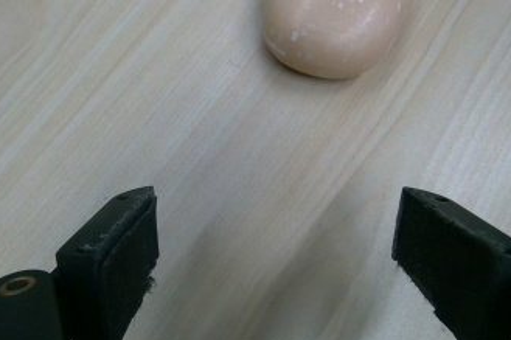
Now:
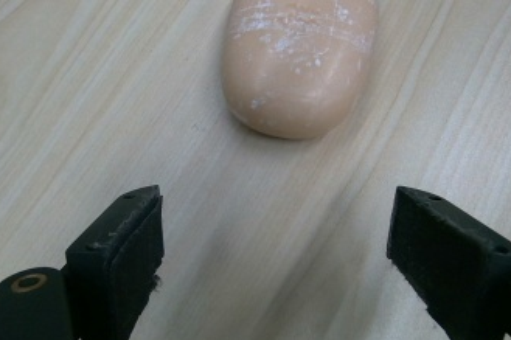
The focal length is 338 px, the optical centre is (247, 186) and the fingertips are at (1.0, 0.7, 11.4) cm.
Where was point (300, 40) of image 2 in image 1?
out of view
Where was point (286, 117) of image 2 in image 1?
[324, 50]
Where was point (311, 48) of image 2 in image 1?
out of view
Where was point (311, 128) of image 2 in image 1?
[347, 64]
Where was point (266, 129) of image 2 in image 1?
[302, 65]
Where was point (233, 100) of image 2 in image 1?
[274, 32]
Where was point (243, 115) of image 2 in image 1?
[281, 48]
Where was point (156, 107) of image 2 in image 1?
[192, 41]
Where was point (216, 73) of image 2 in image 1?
[254, 14]
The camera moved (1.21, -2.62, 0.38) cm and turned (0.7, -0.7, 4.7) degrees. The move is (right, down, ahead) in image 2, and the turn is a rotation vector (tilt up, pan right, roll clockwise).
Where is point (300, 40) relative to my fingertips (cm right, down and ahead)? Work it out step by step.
Match in image 1: out of view, so can't triangulate
Depth by eye ~ 12.0 cm
Right of the camera = (x - centre x) * depth / focal length = (300 - 247) * 12.0 / 338 = 1.9 cm
Down from the camera = (y - centre y) * depth / focal length = (40 - 186) * 12.0 / 338 = -5.2 cm
Offset = (right, down, depth) - fingertips = (1.9, -5.2, 12.0) - (1.0, 0.7, 11.4) = (0.9, -5.9, 0.6) cm
If I closed now, would that point be between the fingertips? no
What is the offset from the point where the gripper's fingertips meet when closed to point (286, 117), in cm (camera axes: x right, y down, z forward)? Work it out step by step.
Match in image 1: (324, 50)
Lens distortion: small
With the camera's turn undone = (324, 50) rotated by (-0.7, 0.7, -4.7) degrees = (317, 48)
Parallax in y = 48 - 117 = -69 px
Pixels from centre = 48 - 186 = -138 px
Depth = (focal length * move down - pixels from centre * move ahead) / parallax = (338 * (-2.62) - (-138) * 0.38) / (-69) = (-885.56 - (-52.44)) / (-69) = -833.12 / (-69) = 12.1 cm
Right of the camera = (x - centre x) * depth / focal length = (286 - 247) * 12.1 / 338 = 1.4 cm
Down from the camera = (y - centre y) * depth / focal length = (117 - 186) * 12.1 / 338 = -2.5 cm
Offset = (right, down, depth) - fingertips = (1.4, -2.5, 12.1) - (1.0, 0.7, 11.4) = (0.4, -3.2, 0.7) cm
If I closed now, would that point be between the fingertips? no
